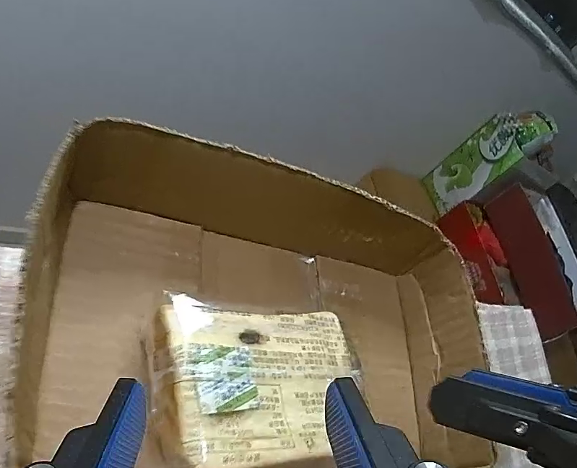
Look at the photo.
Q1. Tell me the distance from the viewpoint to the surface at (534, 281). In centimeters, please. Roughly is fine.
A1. 78 centimeters

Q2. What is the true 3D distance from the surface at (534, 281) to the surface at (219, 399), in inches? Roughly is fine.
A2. 31 inches

